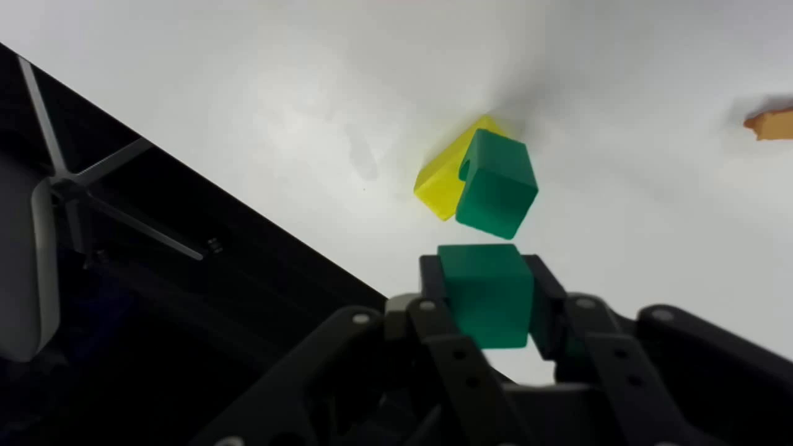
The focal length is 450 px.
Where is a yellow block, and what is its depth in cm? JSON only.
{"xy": [438, 184], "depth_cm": 27.2}
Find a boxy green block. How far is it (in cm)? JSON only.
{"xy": [497, 172], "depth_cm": 20.3}
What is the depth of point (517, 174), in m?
0.209
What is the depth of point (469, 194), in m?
0.208
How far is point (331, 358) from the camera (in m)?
0.102
